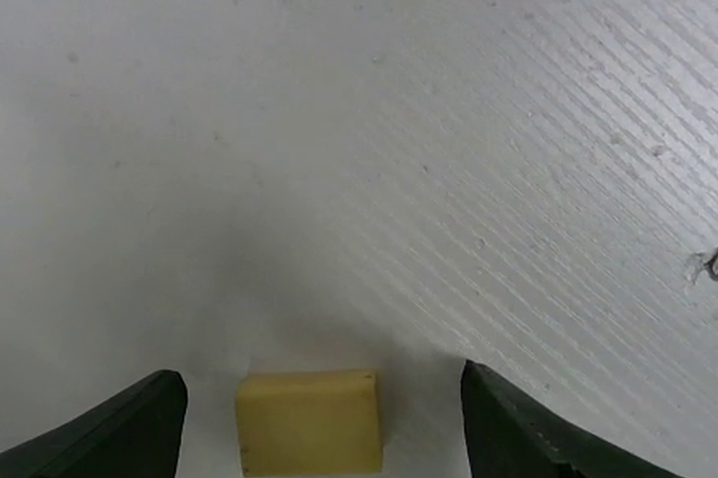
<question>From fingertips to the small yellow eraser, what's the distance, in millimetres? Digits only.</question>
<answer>11</answer>
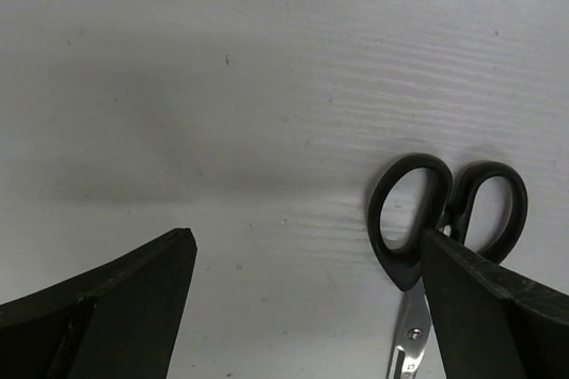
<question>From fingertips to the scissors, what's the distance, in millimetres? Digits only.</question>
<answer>60</answer>
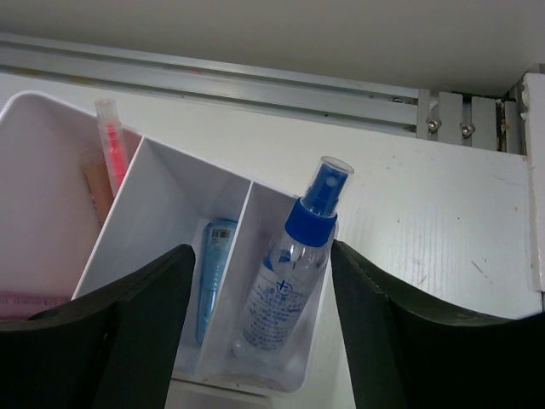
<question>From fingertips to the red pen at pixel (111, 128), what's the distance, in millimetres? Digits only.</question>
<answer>84</answer>
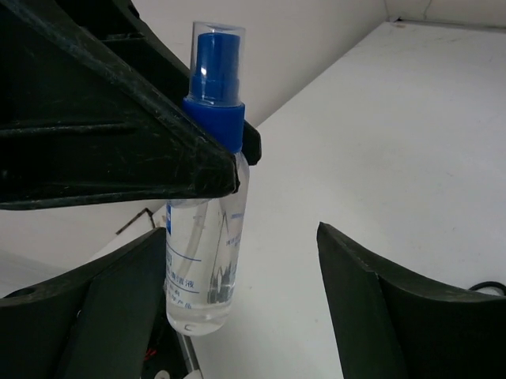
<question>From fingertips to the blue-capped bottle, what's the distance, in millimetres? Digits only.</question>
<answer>34</answer>
